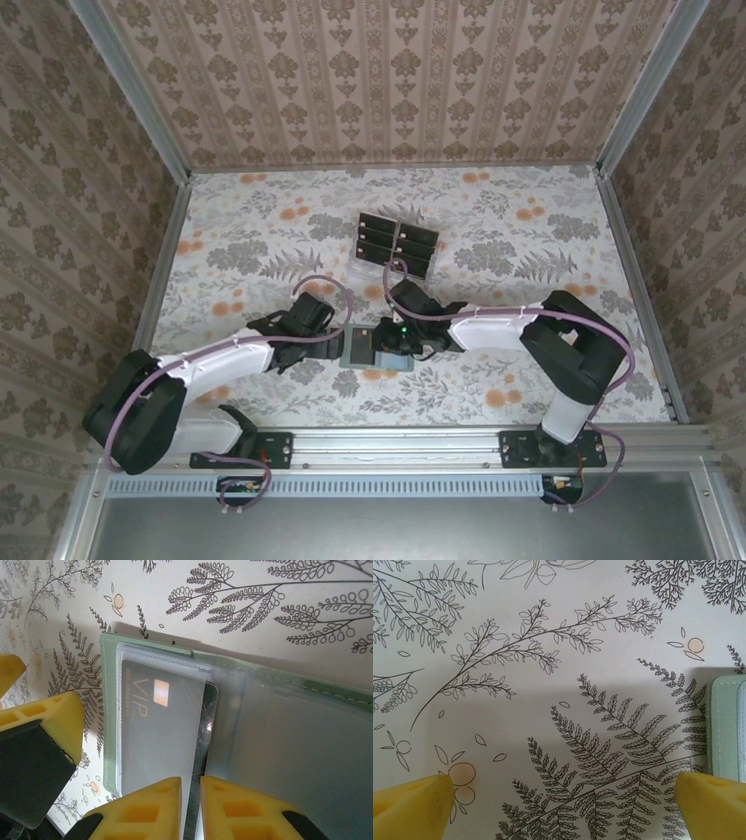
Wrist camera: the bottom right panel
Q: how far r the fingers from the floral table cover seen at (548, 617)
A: Approx. 75 mm.
